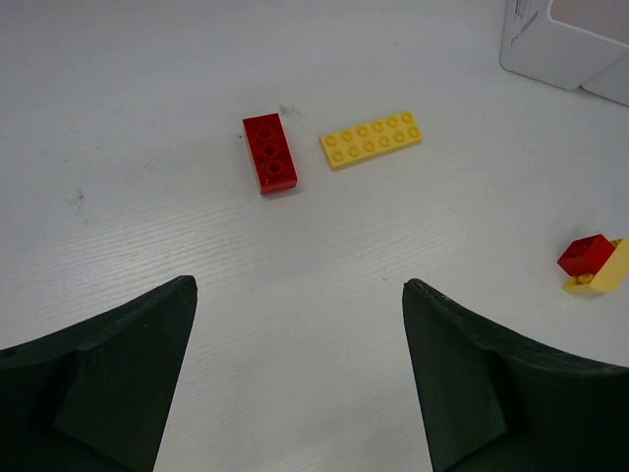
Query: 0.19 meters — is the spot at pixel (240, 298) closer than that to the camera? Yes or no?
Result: No
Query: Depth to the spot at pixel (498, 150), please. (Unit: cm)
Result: 38.3 centimeters
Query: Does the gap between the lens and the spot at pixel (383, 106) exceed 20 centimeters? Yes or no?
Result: Yes
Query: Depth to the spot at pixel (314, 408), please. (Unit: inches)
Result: 11.9 inches
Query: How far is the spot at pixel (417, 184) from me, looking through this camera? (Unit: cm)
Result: 36.0 centimeters
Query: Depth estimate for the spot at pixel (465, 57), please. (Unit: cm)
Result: 40.2 centimeters
